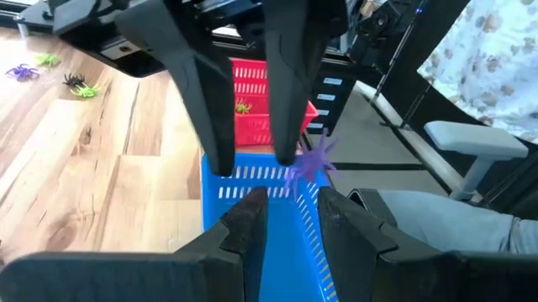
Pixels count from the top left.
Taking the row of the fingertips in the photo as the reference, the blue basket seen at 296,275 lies below it.
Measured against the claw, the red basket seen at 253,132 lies left.
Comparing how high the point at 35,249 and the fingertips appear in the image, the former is lower.
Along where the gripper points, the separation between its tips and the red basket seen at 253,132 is 23.2 cm.
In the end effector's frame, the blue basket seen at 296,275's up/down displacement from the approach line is 12.7 cm down.
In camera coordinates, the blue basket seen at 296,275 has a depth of 23.9 cm.
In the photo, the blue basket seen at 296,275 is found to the right of the gripper.
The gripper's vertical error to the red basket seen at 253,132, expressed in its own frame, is 3.6 cm down.
